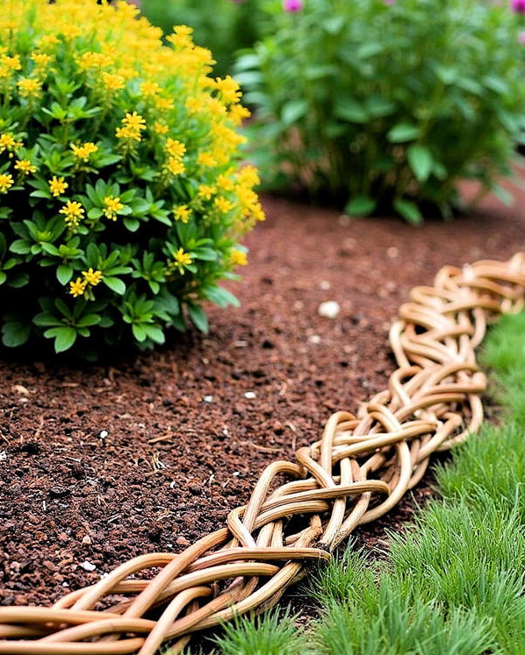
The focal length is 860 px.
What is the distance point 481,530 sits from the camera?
186cm

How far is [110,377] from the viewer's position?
2.46m

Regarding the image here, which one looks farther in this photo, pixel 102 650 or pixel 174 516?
pixel 174 516

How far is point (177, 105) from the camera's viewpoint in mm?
2532

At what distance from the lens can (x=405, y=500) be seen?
7.19 feet

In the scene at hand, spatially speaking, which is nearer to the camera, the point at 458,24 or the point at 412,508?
the point at 412,508

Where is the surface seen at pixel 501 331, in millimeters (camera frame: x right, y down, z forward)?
(913, 17, 3247)

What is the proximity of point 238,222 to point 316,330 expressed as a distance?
657 mm

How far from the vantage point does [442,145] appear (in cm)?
464

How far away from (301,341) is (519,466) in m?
1.06

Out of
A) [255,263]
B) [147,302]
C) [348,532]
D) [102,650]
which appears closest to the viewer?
[102,650]

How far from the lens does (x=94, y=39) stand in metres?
2.44

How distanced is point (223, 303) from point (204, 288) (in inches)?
4.3

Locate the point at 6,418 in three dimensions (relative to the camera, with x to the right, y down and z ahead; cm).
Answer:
(-64, 23, 216)

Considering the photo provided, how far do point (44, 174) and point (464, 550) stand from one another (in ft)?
4.71

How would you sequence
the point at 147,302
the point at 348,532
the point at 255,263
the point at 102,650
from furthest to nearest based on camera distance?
the point at 255,263 > the point at 147,302 > the point at 348,532 > the point at 102,650

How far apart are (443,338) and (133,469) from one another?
1280 millimetres

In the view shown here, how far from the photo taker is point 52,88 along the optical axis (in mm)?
2341

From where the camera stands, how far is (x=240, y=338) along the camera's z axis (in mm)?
2937

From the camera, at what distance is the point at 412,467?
2144 millimetres

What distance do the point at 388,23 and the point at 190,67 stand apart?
85.8 inches

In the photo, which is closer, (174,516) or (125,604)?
(125,604)

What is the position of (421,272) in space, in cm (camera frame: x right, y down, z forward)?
(73, -25, 392)
